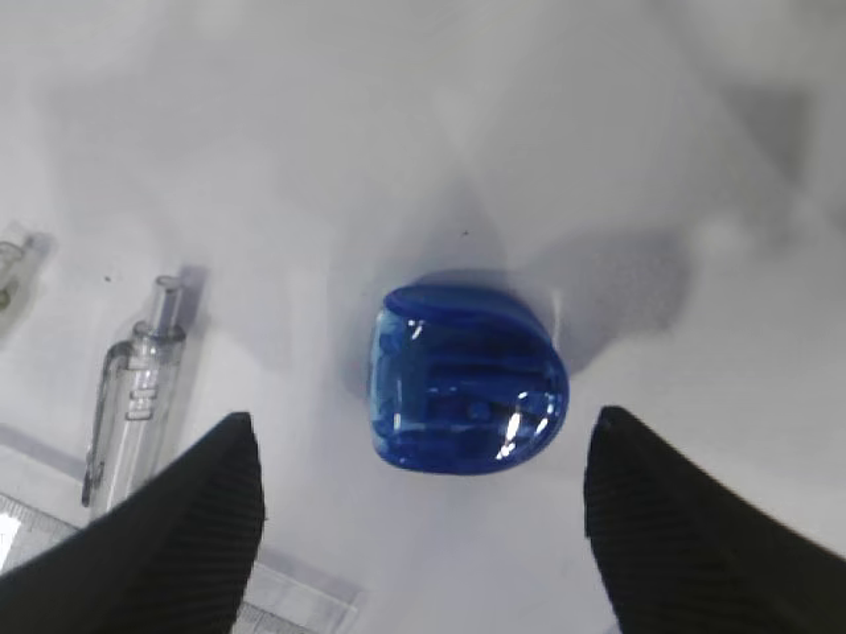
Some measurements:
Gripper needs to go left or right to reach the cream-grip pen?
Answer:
Left
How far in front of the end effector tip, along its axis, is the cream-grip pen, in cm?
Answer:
2.2 cm
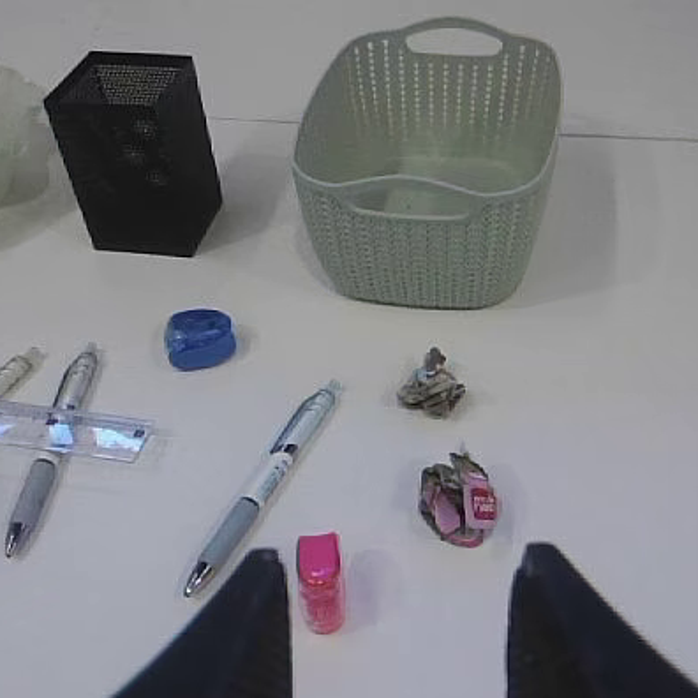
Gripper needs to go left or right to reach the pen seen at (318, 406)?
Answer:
Left
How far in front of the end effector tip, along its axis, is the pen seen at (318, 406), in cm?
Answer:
33.1 cm
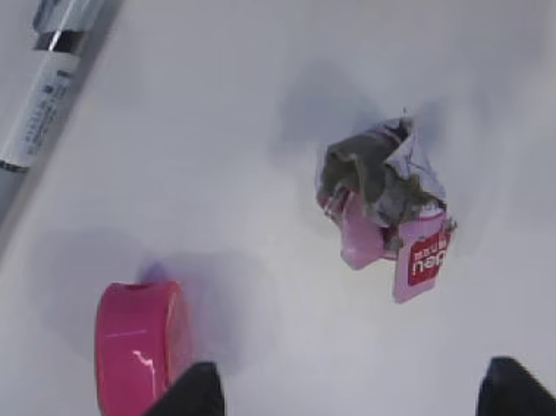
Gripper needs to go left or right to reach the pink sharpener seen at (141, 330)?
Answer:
Left
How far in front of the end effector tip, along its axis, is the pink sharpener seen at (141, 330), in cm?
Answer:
5.9 cm
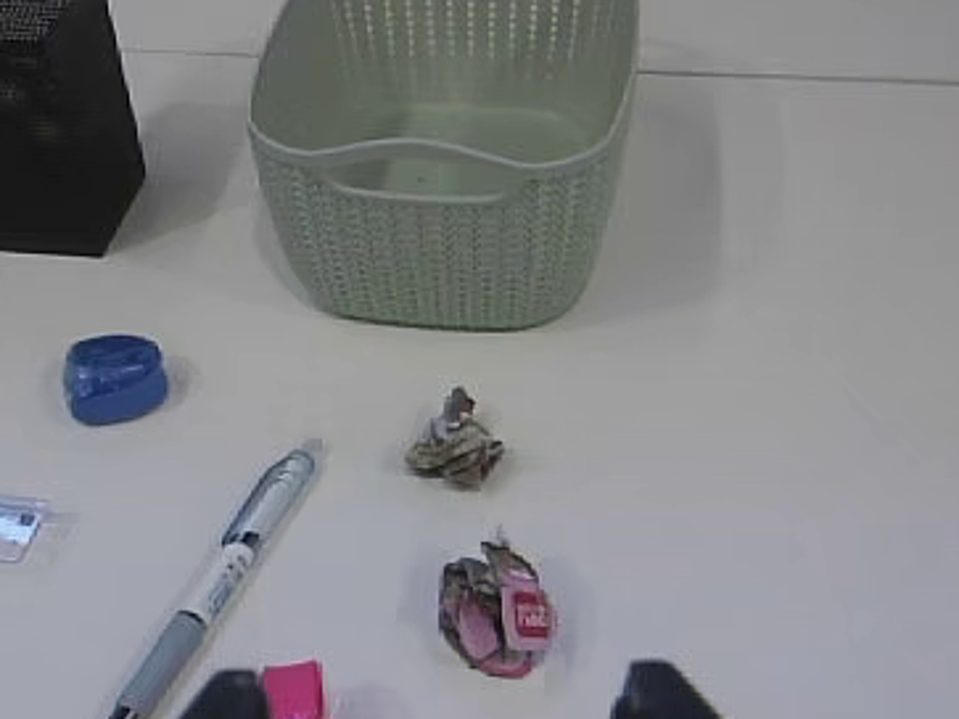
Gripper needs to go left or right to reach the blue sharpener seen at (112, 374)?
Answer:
Left
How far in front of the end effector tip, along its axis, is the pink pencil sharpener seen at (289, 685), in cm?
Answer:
22.3 cm
